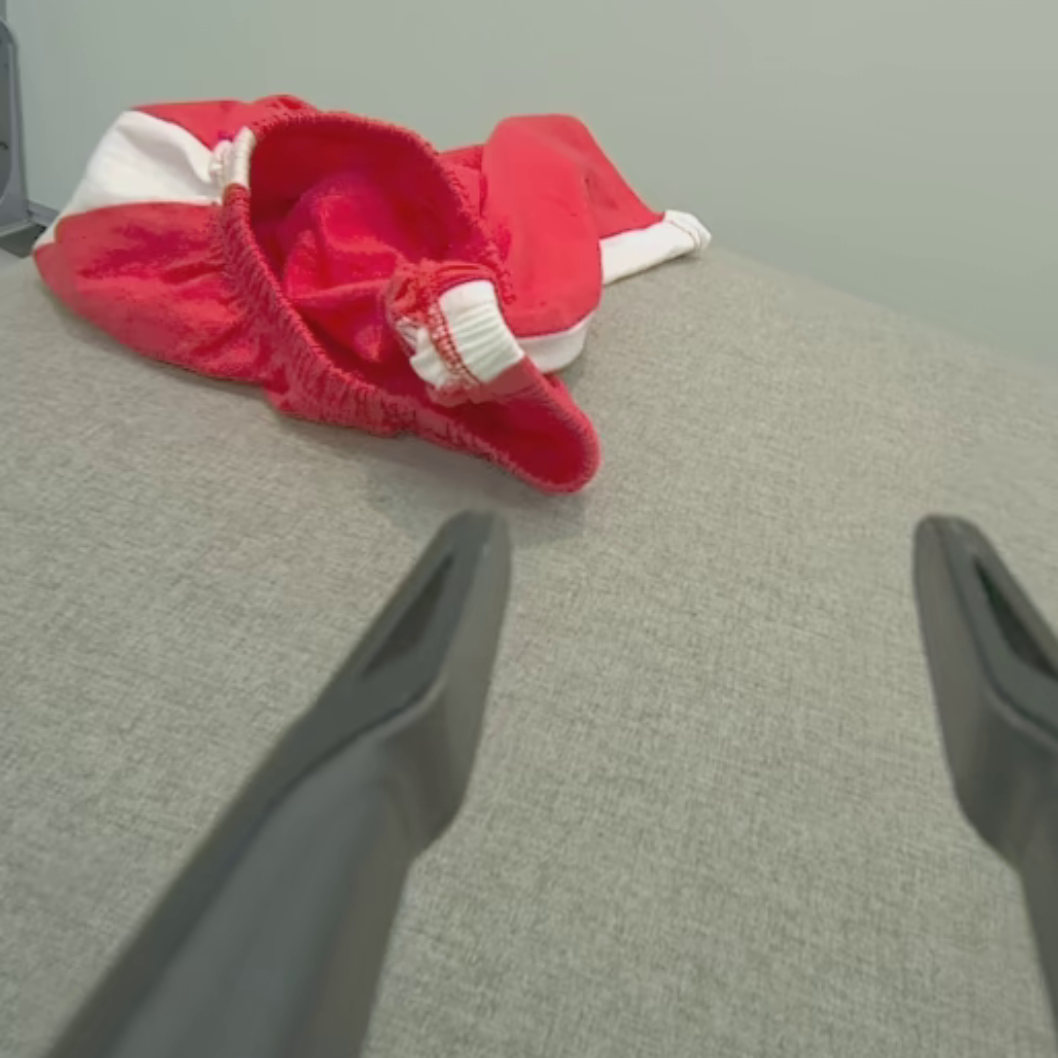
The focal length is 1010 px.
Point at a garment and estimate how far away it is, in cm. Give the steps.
Position in the image: (355, 270)
Opposite edges: (89, 164), (592, 314)
Size in the image = sqrt((592 - 89)^2 + (314 - 164)^2) = 525 px
True size: about 16.2 cm
Distance = focal length * true size / size in the image = 1010 * 16.2 / 525 = 31.2 cm
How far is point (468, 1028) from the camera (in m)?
0.181
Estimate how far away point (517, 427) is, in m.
0.274
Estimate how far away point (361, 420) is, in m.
0.284
